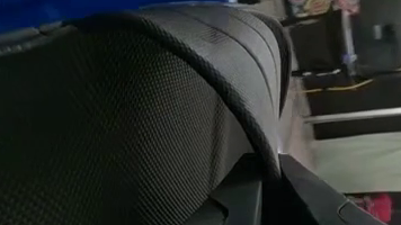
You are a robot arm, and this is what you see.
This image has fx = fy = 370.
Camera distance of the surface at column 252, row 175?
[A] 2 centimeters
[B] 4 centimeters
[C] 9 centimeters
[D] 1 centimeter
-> [C] 9 centimeters
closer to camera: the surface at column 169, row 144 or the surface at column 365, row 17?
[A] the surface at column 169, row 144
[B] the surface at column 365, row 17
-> [A] the surface at column 169, row 144
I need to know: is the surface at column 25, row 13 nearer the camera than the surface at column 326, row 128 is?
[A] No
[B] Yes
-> [B] Yes
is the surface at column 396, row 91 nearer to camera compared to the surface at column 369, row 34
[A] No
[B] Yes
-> [A] No
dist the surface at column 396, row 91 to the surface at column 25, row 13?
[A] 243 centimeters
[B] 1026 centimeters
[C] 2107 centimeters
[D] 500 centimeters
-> [D] 500 centimeters
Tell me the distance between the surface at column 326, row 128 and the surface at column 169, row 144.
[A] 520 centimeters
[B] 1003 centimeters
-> [A] 520 centimeters
